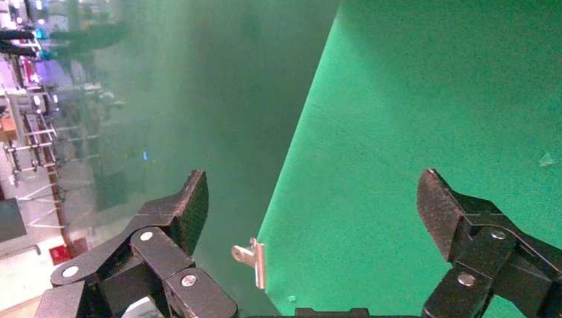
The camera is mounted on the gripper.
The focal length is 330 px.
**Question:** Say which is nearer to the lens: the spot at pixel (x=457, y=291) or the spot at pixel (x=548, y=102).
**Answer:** The spot at pixel (x=457, y=291)

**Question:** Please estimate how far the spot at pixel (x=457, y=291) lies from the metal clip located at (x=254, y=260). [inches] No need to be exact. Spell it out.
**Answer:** Seventeen inches

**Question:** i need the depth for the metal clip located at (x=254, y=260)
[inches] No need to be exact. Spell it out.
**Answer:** Nineteen inches

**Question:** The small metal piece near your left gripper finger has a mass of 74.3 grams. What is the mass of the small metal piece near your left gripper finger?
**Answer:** 74.3 grams

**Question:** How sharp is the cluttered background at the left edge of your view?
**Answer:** It looks blurry and out of focus.

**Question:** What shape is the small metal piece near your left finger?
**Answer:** Bent, with a protruding tab

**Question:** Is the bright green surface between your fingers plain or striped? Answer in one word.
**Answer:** Plain

